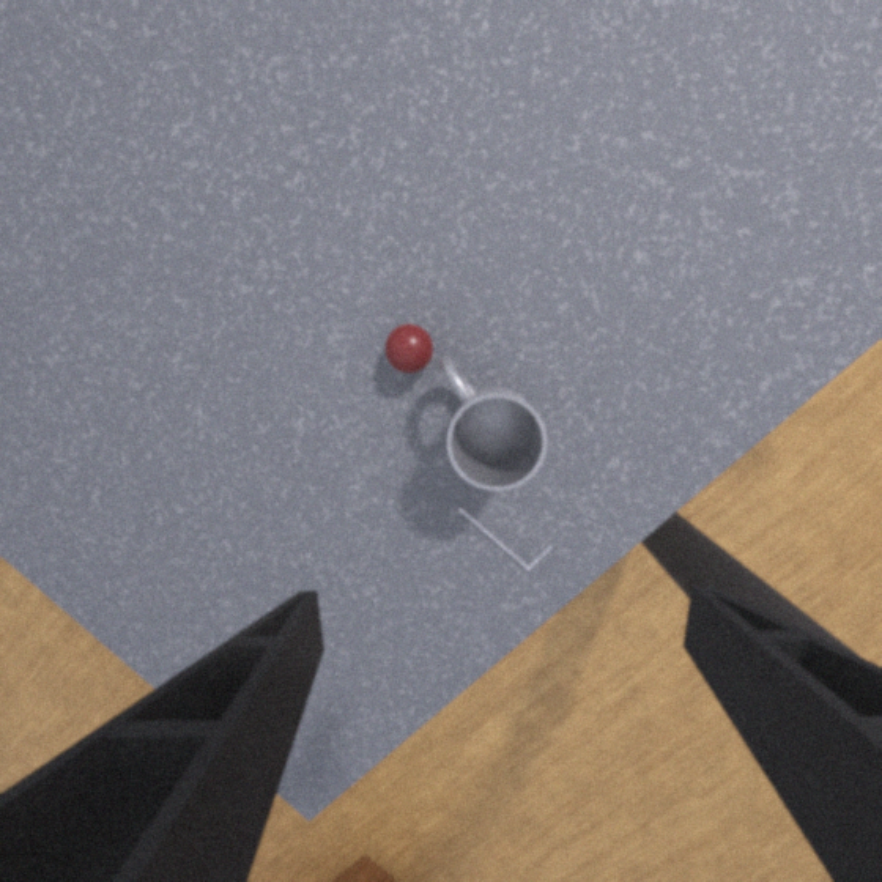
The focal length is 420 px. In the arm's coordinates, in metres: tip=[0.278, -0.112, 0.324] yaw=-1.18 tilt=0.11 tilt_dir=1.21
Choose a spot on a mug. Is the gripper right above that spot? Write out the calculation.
Mug: at (493, 433)
Spot straight below the gripper: (489, 426)
Offset right in the image: about 0.003 m
Offset up in the image: about -0.007 m
Image right, in the arm's axes = (cos(yaw), sin(yaw)) = (cos(-1.18), sin(-1.18)) = (0.381, -0.925)
Image up, in the arm's axes = (-sin(yaw), cos(yaw)) = (0.925, 0.381)
Move = offset right * image right + offset up * image up = 0.003 * (0.381, -0.925) + (-0.007) * (0.925, 0.381) = (-0.005, -0.005) m
Target = tip + move = (0.278, -0.112) + (-0.005, -0.005) = (0.273, -0.117) m
Length of the move = sqrt((-0.005)^2 + (-0.005)^2) = 0.007 m
Lined up (within 0.02 m)? 0.007 < 0.02, so yes
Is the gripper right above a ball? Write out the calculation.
Ball: at (408, 348)
Spot straight below the gripper: (489, 426)
Offset right in the image: about -0.063 m
Offset up in the image: about 0.067 m
Image right, in the arm's axes = (cos(yaw), sin(yaw)) = (cos(-1.18), sin(-1.18)) = (0.381, -0.925)
Image up, in the arm's axes = (-sin(yaw), cos(yaw)) = (0.925, 0.381)
Move = offset right * image right + offset up * image up = -0.063 * (0.381, -0.925) + 0.067 * (0.925, 0.381) = (0.038, 0.084) m
Target = tip + move = (0.278, -0.112) + (0.038, 0.084) = (0.316, -0.028) m
Length of the move = sqrt(0.038^2 + 0.084^2) = 0.092 m
Lined up (within 0.02 m)? 0.092 >= 0.02, so no
